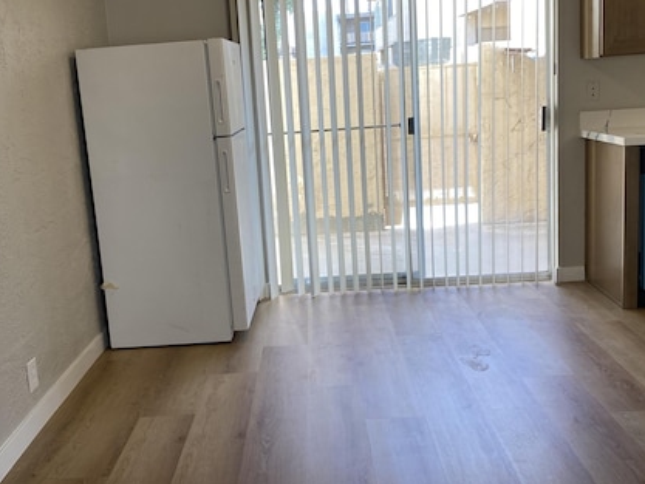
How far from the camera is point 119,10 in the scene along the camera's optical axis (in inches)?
158

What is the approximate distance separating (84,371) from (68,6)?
5.98 feet

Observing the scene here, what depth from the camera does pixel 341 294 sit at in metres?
4.33

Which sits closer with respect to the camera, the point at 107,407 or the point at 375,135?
the point at 107,407

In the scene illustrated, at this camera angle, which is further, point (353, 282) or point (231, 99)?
point (353, 282)

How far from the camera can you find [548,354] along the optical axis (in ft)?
10.7

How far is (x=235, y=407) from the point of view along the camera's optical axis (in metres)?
2.87

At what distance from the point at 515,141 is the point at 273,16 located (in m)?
1.63

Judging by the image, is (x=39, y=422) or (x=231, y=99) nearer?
(x=39, y=422)

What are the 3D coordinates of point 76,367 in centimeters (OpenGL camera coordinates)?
(-116, -59, -320)

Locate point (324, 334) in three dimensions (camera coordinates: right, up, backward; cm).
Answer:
(1, -49, -366)

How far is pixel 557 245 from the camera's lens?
14.2 ft

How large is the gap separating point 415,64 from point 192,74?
1.41 m

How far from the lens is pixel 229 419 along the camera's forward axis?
2.76 metres

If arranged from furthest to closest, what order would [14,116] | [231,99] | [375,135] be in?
[375,135] → [231,99] → [14,116]

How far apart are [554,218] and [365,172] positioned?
1201 millimetres

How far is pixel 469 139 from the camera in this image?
4.13m

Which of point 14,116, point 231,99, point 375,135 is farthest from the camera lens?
point 375,135

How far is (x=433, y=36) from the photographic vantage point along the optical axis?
4.00m

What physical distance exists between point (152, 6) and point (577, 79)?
257 centimetres

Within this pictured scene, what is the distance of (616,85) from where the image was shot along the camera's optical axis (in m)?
4.11

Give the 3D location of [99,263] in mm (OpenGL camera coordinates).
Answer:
(-1178, -114, -3578)

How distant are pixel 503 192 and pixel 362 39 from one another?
4.14ft
